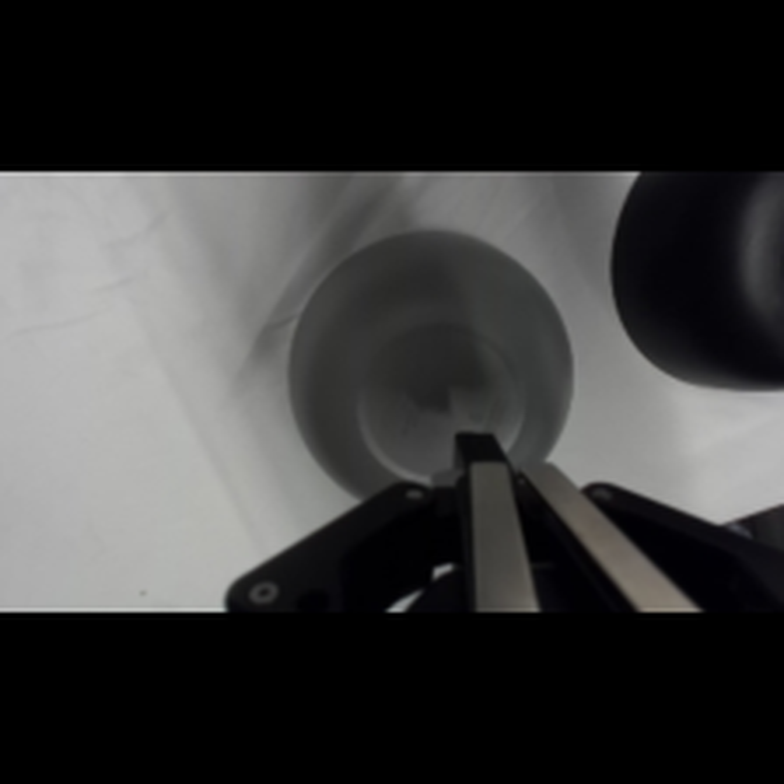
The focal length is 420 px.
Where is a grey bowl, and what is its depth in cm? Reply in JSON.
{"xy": [414, 341], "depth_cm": 20.8}
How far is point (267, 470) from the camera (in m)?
0.285
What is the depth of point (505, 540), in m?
0.089
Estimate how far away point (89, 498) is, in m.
0.286
